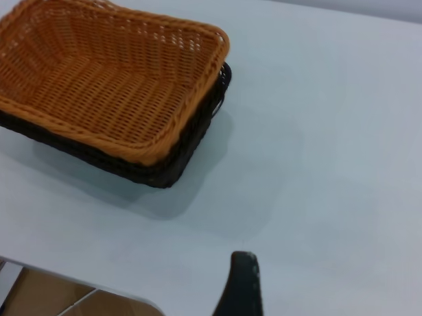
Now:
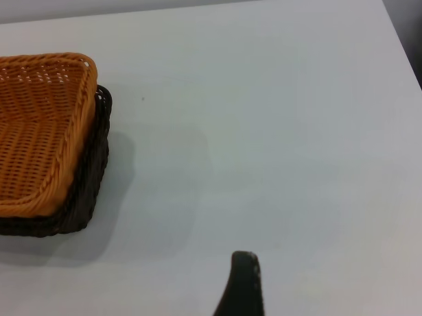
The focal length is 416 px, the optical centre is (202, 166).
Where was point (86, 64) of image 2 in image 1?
[221, 38]
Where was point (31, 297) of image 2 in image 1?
[108, 233]
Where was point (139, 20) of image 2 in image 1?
[273, 9]
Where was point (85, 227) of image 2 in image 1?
[170, 187]
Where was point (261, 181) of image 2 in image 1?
[349, 198]
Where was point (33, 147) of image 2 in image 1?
[147, 101]
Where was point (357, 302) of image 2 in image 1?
out of view
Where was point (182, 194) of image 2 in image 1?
[267, 185]
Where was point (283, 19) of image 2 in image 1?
[420, 45]
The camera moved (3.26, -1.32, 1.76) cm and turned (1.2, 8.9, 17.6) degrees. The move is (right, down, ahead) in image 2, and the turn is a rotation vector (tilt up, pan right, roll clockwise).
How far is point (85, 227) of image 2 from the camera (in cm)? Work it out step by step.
In image 1: (170, 187)
Lens distortion: small
Corrected for the turn = (170, 187) rotated by (-1.2, -8.9, -17.6) degrees = (114, 215)
Shift in x = 114 − 85 = 29 px
Pixels from centre = 114 − 202 = -88 px
Depth = (focal length × move right − pixels from centre × move ahead) / shift = (416 × 3.26 − (-88) × 1.76) / 29 = (1356.16 − (-154.88)) / 29 = 1511.04 / 29 = 52.1 cm
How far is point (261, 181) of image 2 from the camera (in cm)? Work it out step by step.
In image 1: (349, 198)
Lens distortion: small
Corrected for the turn = (349, 198) rotated by (-1.2, -8.9, -17.6) degrees = (284, 171)
Shift in x = 284 − 261 = 23 px
Pixels from centre = 284 − 202 = 82 px
Depth = (focal length × move right − pixels from centre × move ahead) / shift = (416 × 3.26 − 82 × 1.76) / 23 = (1356.16 − 144.32) / 23 = 1211.84 / 23 = 52.7 cm
